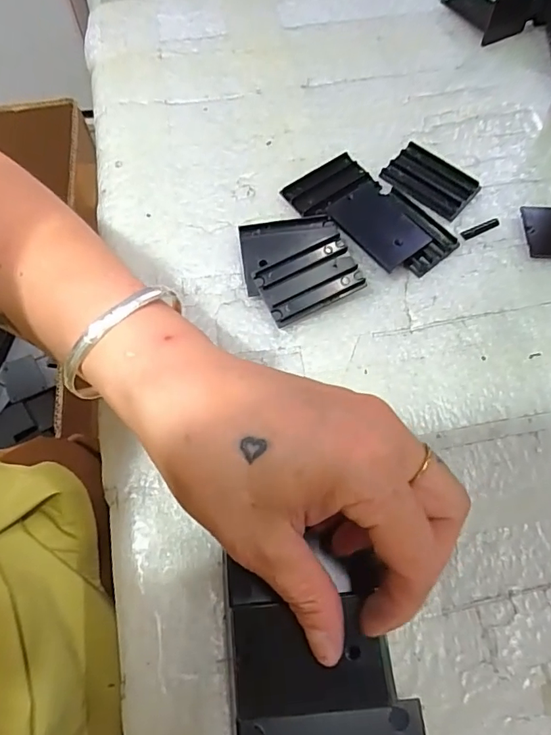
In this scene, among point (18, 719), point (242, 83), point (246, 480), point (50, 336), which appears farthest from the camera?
point (242, 83)

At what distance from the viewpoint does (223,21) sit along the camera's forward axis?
0.386 metres

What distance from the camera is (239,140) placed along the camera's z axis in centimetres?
33.8

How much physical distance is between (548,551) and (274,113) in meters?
0.312

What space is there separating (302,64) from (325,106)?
0.143 feet

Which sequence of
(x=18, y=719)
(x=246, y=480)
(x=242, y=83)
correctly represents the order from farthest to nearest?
(x=242, y=83) > (x=18, y=719) > (x=246, y=480)

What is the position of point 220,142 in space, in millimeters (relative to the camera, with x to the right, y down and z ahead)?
(-37, -150, 336)

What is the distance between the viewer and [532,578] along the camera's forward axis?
23.1 centimetres

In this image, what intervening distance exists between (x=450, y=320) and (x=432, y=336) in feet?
0.048

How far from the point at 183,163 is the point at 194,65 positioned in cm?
9.3

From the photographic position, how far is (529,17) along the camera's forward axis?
37.6 cm

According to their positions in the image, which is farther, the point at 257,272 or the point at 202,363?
the point at 257,272

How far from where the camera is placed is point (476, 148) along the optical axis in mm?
335

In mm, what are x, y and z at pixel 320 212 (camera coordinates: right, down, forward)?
(27, -93, 304)

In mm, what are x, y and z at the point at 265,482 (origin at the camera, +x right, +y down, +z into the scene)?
(-3, 36, 160)

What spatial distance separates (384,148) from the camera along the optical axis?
331mm

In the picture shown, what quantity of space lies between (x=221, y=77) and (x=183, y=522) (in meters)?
0.305

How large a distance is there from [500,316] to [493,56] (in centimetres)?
22.1

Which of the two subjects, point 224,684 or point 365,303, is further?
point 365,303

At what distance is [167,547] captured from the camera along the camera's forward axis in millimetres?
234

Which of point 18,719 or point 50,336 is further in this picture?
point 18,719

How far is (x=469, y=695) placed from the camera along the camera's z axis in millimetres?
213

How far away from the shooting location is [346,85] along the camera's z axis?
35.7 centimetres
